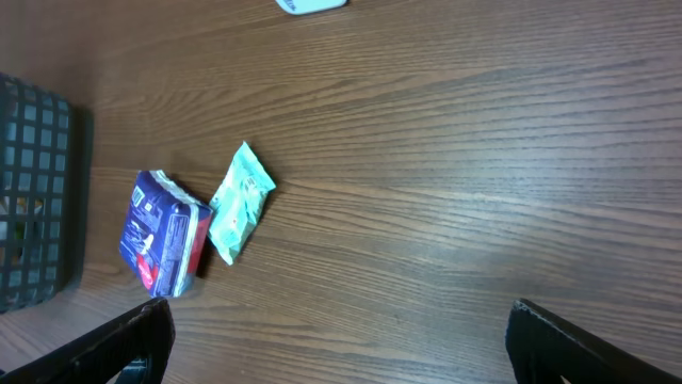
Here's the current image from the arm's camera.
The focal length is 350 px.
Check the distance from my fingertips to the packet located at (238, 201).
348 mm
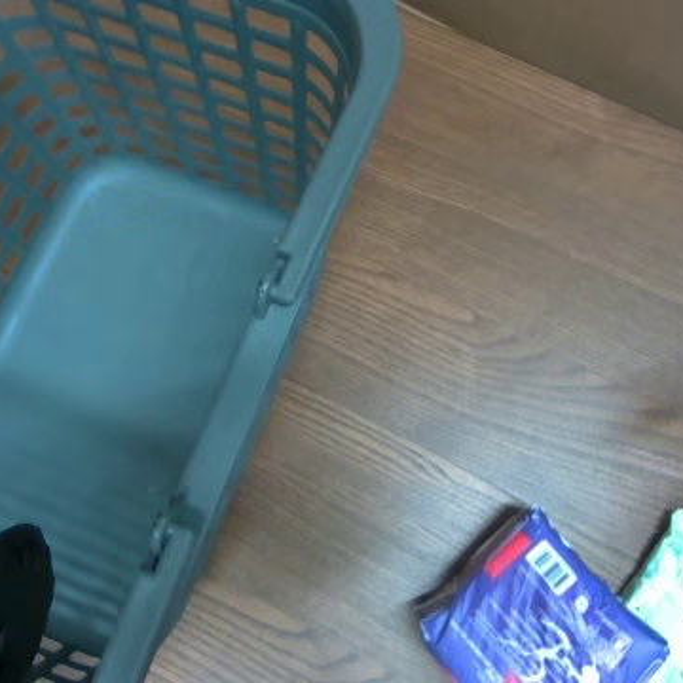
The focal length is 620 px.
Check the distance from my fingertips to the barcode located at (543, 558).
370 mm
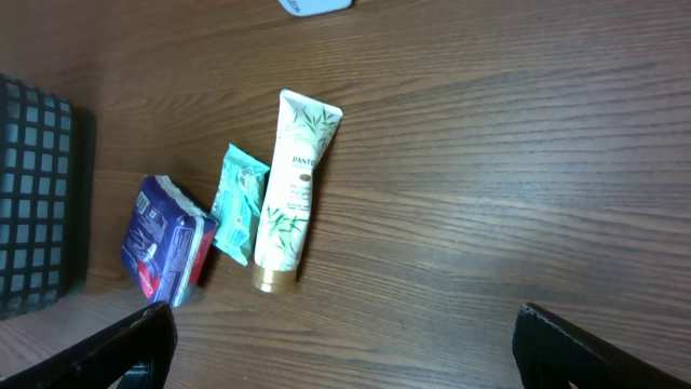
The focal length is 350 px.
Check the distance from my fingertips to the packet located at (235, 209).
356 mm
